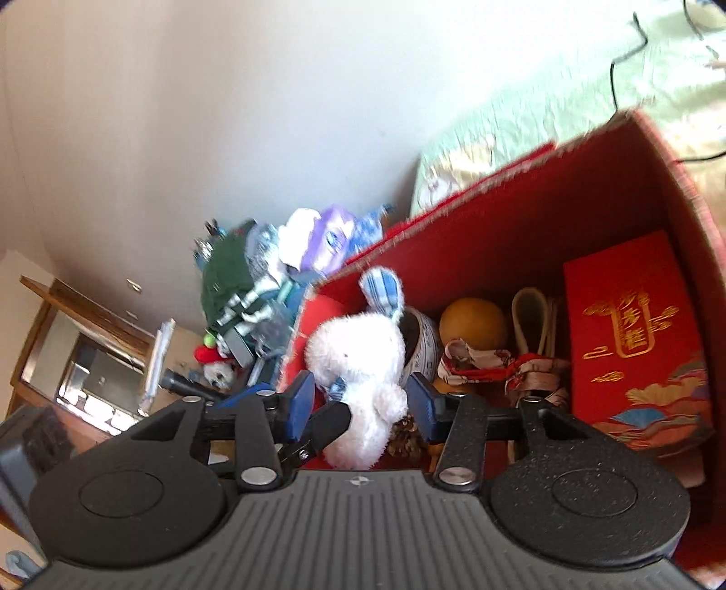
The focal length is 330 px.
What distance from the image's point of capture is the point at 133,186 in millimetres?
824

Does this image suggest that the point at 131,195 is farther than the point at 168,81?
Yes

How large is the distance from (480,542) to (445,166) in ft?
1.688

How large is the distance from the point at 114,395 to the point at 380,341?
365.2cm

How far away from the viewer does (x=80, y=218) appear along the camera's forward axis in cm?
101.7

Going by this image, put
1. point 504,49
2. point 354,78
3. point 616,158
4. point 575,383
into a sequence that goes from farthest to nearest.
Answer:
point 354,78
point 504,49
point 575,383
point 616,158

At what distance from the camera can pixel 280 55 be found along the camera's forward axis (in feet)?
1.542

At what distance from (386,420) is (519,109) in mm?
450

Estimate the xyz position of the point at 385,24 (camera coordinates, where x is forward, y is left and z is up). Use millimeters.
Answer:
(400, -37, 419)

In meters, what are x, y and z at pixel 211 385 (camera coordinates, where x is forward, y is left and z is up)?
(0.974, 0.476, -0.284)

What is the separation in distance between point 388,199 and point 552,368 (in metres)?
0.606

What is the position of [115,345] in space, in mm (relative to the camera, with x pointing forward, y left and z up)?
(1466, 1329, -270)

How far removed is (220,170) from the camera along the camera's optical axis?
736 millimetres

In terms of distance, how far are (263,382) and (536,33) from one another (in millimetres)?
831

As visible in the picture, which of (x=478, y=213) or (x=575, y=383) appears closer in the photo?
(x=575, y=383)

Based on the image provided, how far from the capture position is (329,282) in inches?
11.48

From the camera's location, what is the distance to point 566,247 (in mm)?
186

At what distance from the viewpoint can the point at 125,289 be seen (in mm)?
1521

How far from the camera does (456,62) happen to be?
43.3 centimetres

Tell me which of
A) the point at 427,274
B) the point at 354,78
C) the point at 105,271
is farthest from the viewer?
the point at 105,271

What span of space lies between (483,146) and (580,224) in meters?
0.318

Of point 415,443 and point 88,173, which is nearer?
point 415,443

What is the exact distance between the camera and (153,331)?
202.4cm
